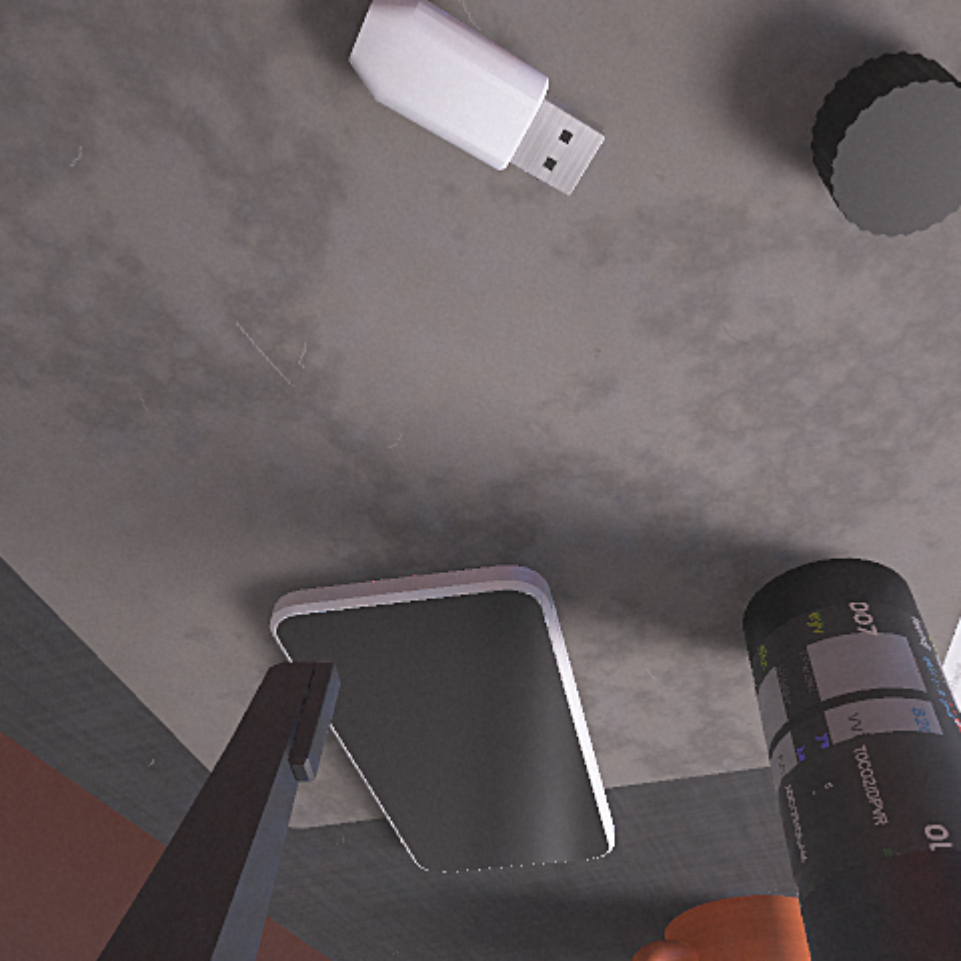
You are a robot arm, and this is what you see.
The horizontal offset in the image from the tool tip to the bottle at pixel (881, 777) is 5.1cm to the right.
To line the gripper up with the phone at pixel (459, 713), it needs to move 4.6cm to the left.
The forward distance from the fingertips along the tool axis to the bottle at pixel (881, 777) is 2.8cm.
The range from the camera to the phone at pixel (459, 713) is 24.9cm.
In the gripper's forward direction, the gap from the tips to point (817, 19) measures 8.3cm.
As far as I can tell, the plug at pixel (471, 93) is 13.5cm from the camera.
